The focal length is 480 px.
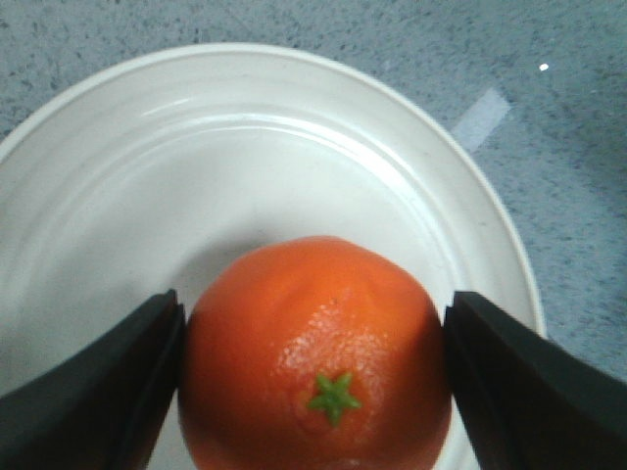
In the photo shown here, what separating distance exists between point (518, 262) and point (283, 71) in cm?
11.5

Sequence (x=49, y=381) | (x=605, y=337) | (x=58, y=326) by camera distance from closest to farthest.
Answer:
1. (x=49, y=381)
2. (x=58, y=326)
3. (x=605, y=337)

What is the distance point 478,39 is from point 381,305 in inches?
7.71

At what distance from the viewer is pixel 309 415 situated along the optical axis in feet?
0.297

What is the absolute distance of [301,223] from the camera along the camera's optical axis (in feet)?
0.617

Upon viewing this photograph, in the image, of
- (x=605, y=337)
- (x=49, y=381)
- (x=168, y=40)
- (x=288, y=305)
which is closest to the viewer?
(x=49, y=381)

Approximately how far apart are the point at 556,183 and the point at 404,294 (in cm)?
16.8

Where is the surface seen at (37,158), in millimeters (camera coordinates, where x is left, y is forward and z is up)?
(82, 143, 16)

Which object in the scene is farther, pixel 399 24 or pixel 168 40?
pixel 399 24

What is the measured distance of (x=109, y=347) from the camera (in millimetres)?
86

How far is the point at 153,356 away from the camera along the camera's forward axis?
9.7 centimetres

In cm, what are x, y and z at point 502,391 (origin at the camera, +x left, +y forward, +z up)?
(-3.4, 8.8, -3.2)

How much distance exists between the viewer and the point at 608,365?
22.1cm

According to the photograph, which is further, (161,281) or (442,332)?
(161,281)

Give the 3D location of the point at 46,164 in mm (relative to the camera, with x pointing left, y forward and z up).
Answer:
(81, 147, 15)

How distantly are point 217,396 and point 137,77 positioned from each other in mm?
105

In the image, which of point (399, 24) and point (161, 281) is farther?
point (399, 24)

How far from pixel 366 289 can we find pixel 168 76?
0.333 ft

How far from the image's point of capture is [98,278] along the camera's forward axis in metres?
0.158

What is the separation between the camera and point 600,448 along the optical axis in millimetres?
64

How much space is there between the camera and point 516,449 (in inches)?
3.32

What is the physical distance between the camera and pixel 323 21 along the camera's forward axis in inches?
8.65

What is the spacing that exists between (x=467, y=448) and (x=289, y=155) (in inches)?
5.09
